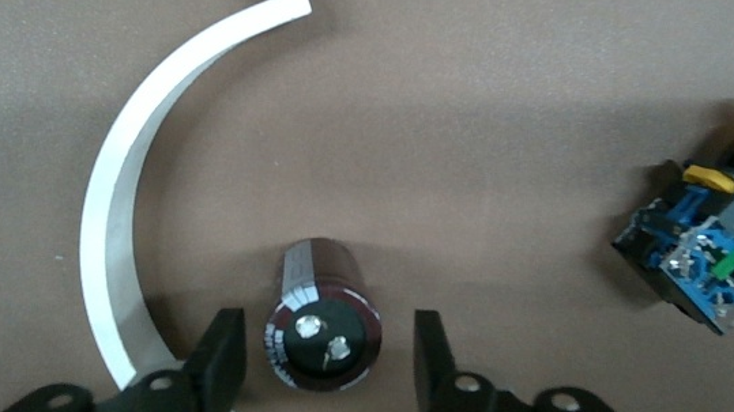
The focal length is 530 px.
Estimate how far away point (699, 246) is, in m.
0.167
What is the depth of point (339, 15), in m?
0.171
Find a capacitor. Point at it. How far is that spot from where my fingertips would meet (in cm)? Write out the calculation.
Where the fingertips would meet: at (328, 356), depth: about 16.4 cm
Capacitor: at (322, 340), depth: about 13.4 cm
Ahead = object depth - fingertip depth = 13.4 - 16.4 = -3.0 cm
Right of the fingertips: about 0.0 cm
Down from the fingertips: about -1.6 cm
Distance = sqrt(ahead^2 + right^2 + down^2) = sqrt((-3.0)^2 + 0.0^2 + (-1.6)^2) = 3.4 cm
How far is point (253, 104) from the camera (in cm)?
17.1
